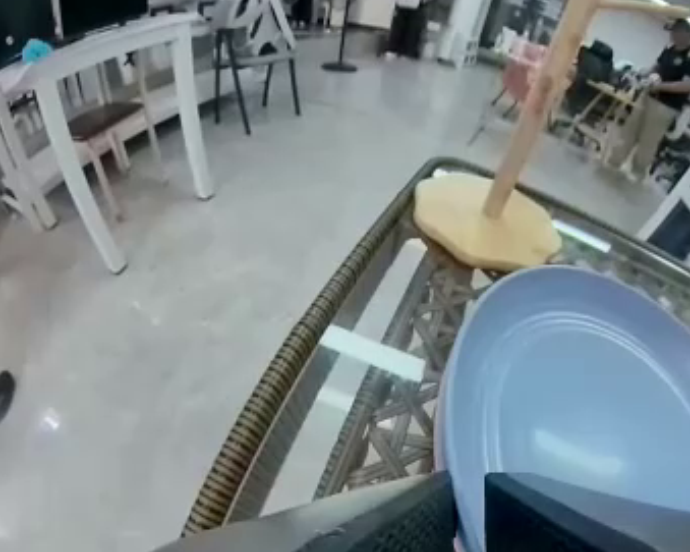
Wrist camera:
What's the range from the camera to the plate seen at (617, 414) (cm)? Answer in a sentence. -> The plate seen at (617, 414) lies at roughly 11.5 cm from the camera.
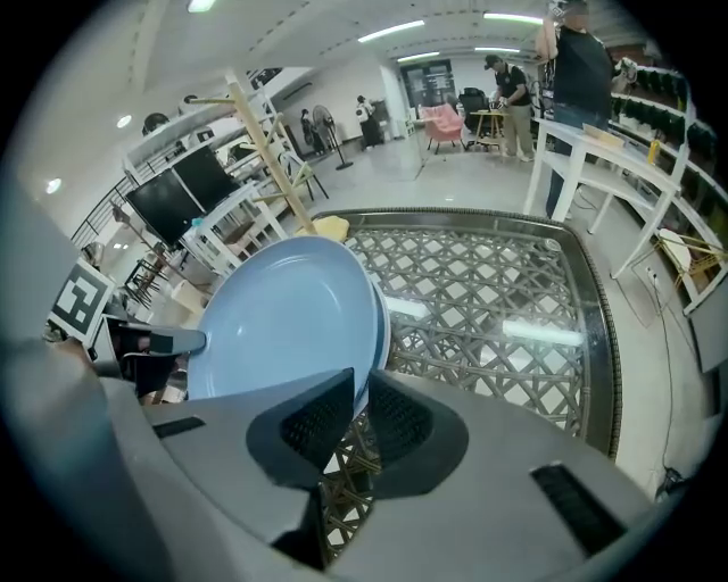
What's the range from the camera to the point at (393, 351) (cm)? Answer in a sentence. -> The point at (393, 351) lies at roughly 19.7 cm from the camera.
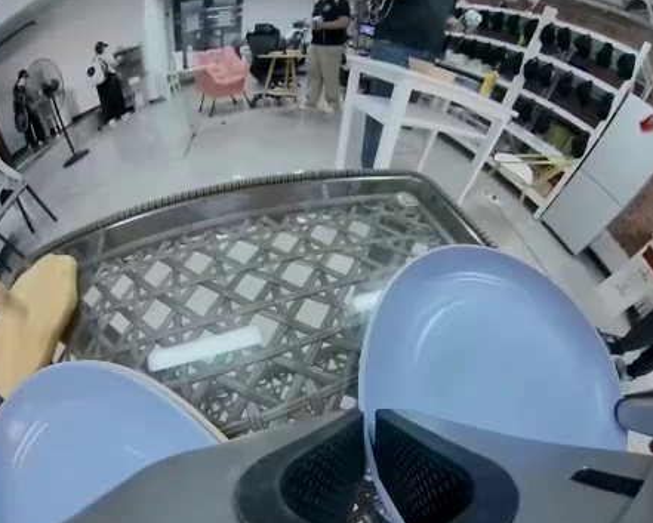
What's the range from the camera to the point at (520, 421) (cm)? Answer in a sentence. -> The point at (520, 421) lies at roughly 10.3 cm from the camera.
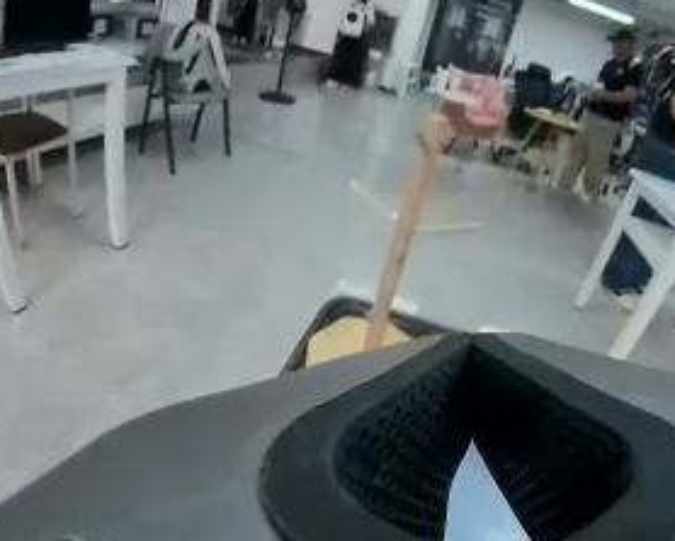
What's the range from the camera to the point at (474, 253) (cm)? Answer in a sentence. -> The point at (474, 253) lies at roughly 202.9 cm from the camera.
